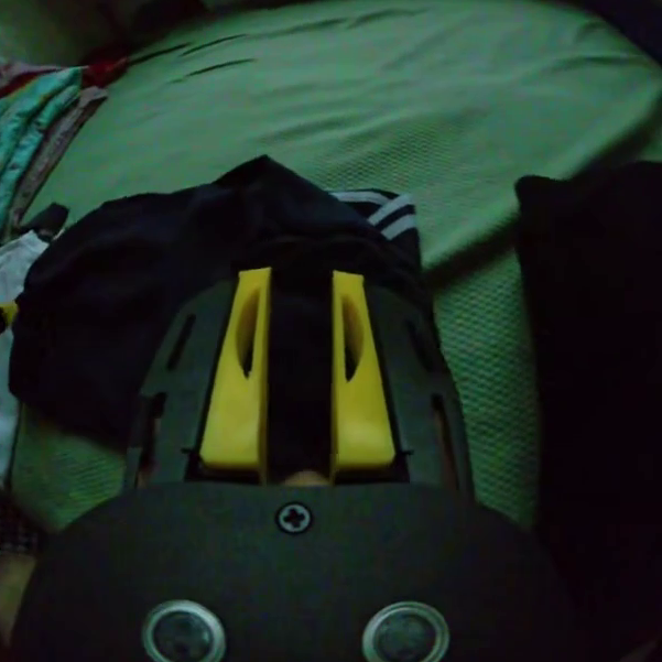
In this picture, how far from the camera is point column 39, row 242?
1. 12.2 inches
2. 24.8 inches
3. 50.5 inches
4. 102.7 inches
1
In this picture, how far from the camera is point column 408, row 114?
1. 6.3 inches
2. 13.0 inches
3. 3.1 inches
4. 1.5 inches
2
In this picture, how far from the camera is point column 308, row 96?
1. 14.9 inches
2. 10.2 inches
1
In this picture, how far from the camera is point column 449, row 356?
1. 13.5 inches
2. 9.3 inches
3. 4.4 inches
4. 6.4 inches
2
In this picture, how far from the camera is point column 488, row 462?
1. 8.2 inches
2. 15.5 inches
1
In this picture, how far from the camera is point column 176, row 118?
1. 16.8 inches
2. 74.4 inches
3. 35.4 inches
1
